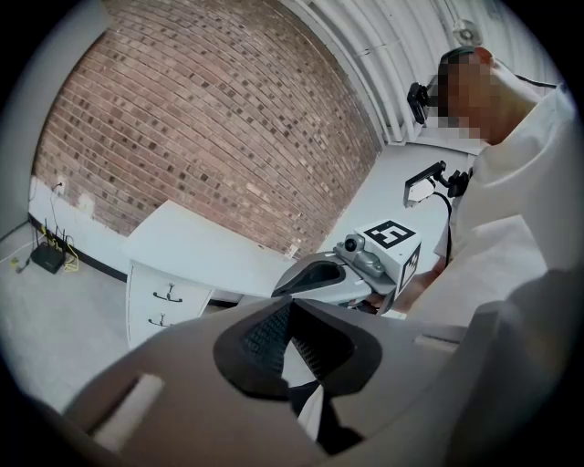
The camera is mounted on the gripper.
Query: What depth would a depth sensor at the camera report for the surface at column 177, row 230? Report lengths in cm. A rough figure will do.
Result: approximately 51 centimetres
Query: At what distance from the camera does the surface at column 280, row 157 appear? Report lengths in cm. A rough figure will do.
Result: approximately 91 centimetres
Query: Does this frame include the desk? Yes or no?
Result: yes
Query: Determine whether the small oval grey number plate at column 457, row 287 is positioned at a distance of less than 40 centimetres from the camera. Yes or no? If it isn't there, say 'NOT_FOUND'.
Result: NOT_FOUND
